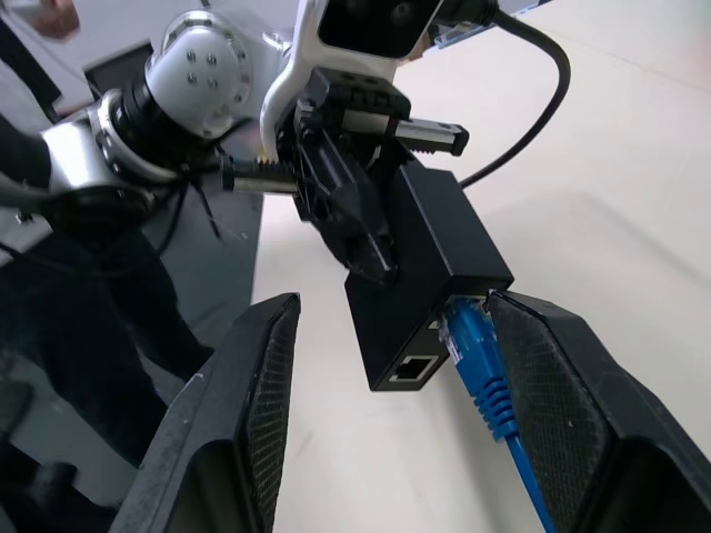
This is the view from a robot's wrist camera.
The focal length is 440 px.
1. How far off is the small black box at (x=428, y=268) from the surface at (x=381, y=459)? Reply in plain English.
The distance separating the surface at (x=381, y=459) and the small black box at (x=428, y=268) is roughly 13.5 centimeters.
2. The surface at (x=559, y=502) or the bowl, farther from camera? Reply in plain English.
I can't answer that: there isn't a bowl in the photo.
